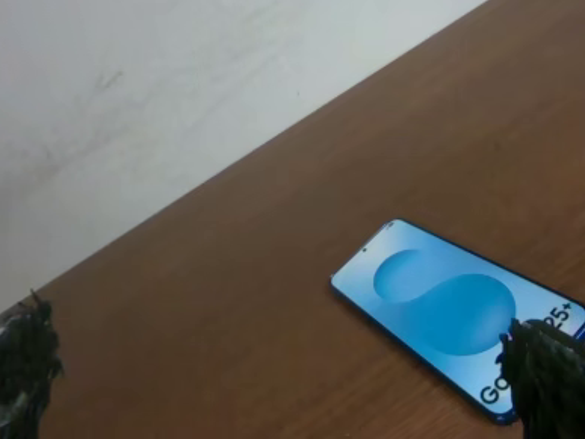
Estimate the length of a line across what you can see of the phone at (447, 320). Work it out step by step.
Real size ~ 7.2 cm
Edges: (419, 355), (494, 264)
Size in the image = sqrt((494 - 419)**2 + (355 - 264)**2) = 118 px
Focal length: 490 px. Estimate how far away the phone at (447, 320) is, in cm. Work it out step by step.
Depth = focal length * real size / size in the image = 490 * 7.2 / 118 = 29.9 cm
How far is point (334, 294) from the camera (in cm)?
35.8
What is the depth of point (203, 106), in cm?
60.2
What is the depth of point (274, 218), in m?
0.482
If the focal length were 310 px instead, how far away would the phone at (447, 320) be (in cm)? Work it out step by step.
Depth = focal length * real size / size in the image = 310 * 7.2 / 118 = 18.9 cm
